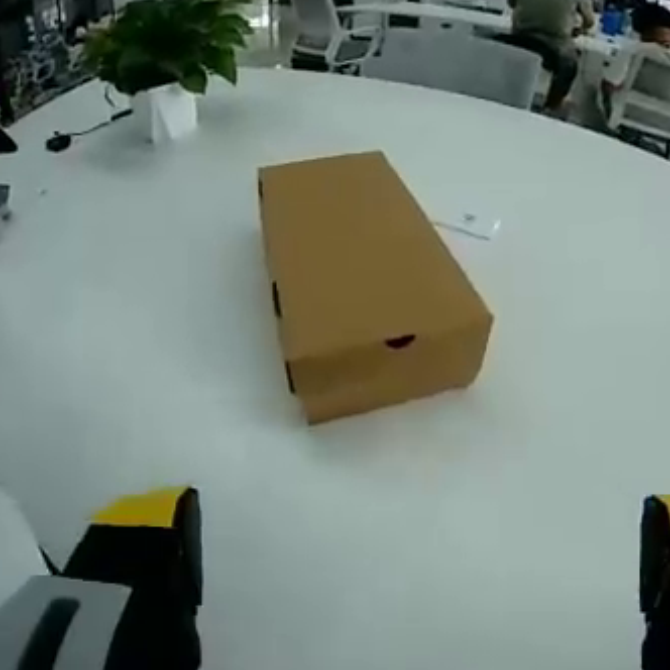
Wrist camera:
Euclidean distance the plant at x=178, y=39 to the box at x=384, y=321 (millimetres) = 711
the plant at x=178, y=39 distance to camera (millimetres) = 595
the box at x=384, y=321 est. width (millimetres) = 155
